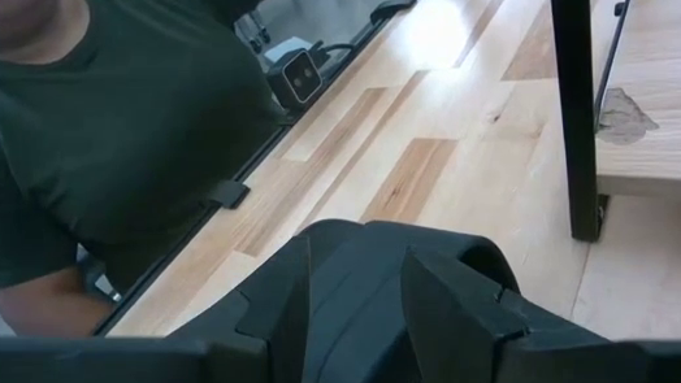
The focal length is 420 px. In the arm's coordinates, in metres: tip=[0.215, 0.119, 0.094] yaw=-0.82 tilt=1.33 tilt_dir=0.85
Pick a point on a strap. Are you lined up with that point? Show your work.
Strap: pixel (381, 255)
Going straight down, the gripper lands: below the picture
Gap right in the picture ≈ -0.003 m
Gap up in the picture ≈ 0.051 m
Picture right, in the arm's axes = (cos(yaw), sin(yaw)) = (cos(-0.82), sin(-0.82)) = (0.682, -0.731)
Picture up, in the arm's axes = (-sin(yaw), cos(yaw)) = (0.731, 0.682)
Move = gap right × picture right + gap up × picture up = -0.003 × (0.682, -0.731) + 0.051 × (0.731, 0.682) = (0.035, 0.037) m
Goal = tip + move = (0.215, 0.119) + (0.035, 0.037) = (0.250, 0.156) m
Distance to move = √(0.035² + 0.037²) = 0.051 m
Lined up (within 0.02 m)? 0.051 ≥ 0.02, so no
